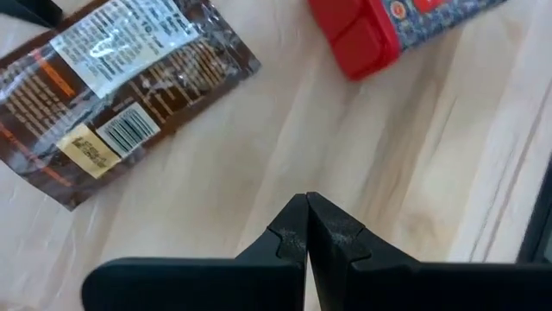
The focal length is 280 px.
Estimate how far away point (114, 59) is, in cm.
14.1
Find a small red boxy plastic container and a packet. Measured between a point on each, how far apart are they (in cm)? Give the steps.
Small red boxy plastic container: pixel (373, 28), depth ≈ 12.9 cm
Packet: pixel (116, 76), depth ≈ 14.1 cm
Difference across the image ≈ 12.8 cm
Depth difference = 14.1 - 12.9 = 1.2 cm
Total distance = √(difference across the image² + depth difference²) = √(12.8² + 1.2²) = 12.9 cm
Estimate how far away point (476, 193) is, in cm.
18.9
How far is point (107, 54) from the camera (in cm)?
14.1
